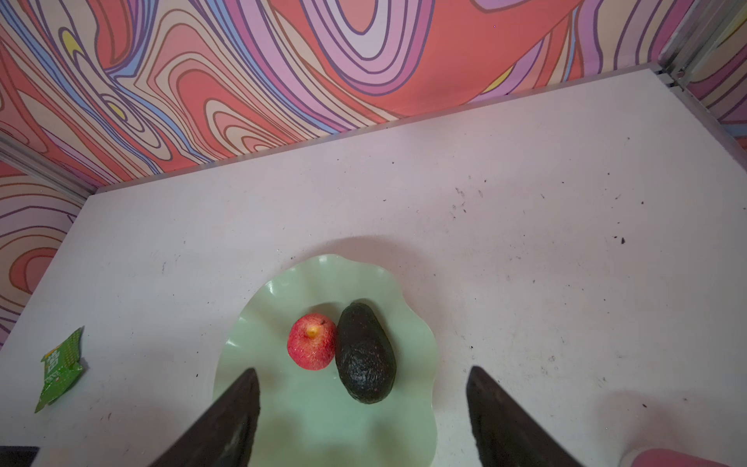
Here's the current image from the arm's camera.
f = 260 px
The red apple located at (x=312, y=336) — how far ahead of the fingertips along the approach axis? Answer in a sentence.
For the fingertips to be even with the red apple located at (x=312, y=336), the arm must advance 14.3 centimeters.

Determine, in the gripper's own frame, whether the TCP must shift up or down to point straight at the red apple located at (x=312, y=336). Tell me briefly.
It's down in the gripper's frame.

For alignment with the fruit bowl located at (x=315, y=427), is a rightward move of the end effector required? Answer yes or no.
no

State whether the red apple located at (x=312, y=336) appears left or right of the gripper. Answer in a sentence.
Relative to my fingers, the red apple located at (x=312, y=336) is on my left.

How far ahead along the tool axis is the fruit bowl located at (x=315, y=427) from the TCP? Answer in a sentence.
The along-axis distance from the fingertips to the fruit bowl located at (x=315, y=427) works out to 10.2 centimeters.

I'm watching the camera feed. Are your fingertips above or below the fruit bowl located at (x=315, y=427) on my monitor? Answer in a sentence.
In the picture, the fingertips are above the fruit bowl located at (x=315, y=427).

